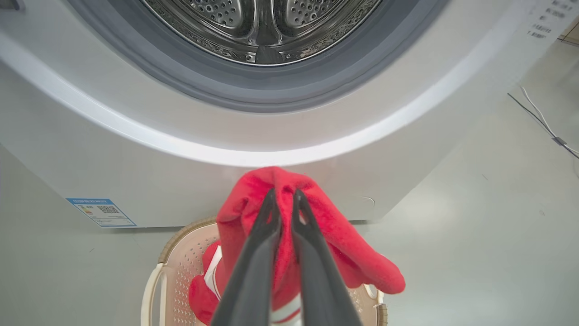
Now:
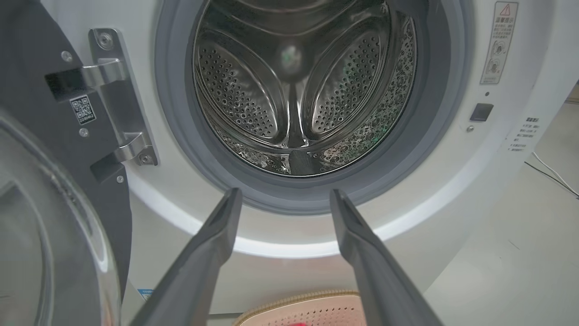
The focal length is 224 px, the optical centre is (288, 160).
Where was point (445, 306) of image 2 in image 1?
[405, 221]
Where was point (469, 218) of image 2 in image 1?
[454, 127]
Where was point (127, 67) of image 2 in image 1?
out of view
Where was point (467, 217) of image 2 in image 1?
[453, 125]
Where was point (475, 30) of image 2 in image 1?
out of view
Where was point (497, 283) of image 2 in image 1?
[458, 203]
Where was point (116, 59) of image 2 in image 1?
out of view
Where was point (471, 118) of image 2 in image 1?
out of view
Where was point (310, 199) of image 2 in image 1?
[267, 90]
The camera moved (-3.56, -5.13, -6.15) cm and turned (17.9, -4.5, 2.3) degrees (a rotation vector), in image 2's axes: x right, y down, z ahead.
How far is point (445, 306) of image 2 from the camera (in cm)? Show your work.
Match in image 1: (405, 221)
Lens distortion: small
With the camera's turn undone = (405, 221) rotated by (-17.9, 4.5, -2.3) degrees = (453, 305)
Parallax in x = 453 − 445 = 8 px, too small to triangulate
Depth ≈ 49.7 cm
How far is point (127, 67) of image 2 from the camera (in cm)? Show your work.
Match in image 1: out of view, so can't triangulate
Depth ≈ 19.6 cm
